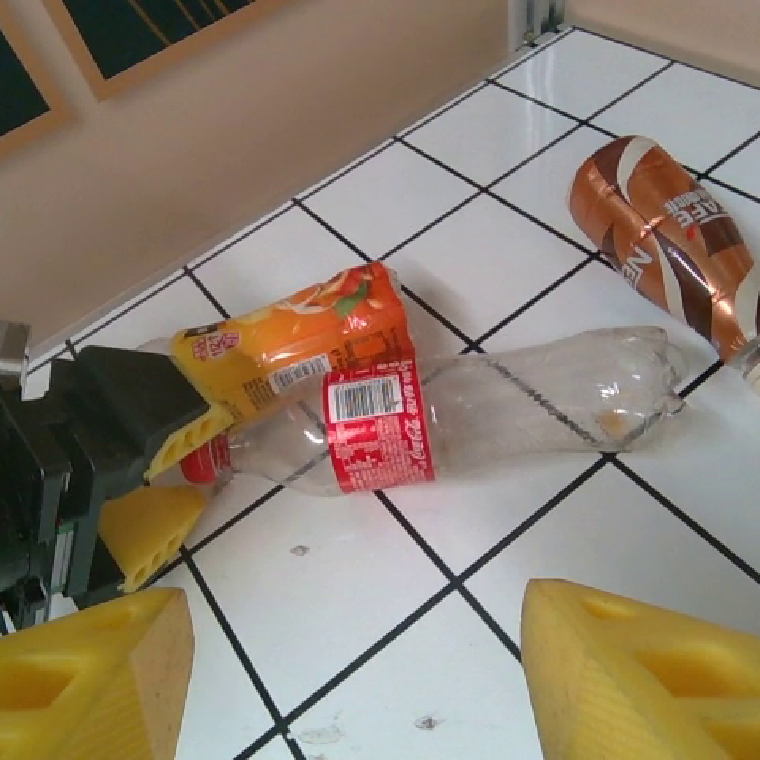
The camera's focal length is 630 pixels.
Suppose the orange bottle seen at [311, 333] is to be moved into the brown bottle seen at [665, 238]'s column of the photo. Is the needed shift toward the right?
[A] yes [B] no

A

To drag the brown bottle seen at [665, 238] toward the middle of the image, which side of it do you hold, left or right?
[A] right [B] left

B

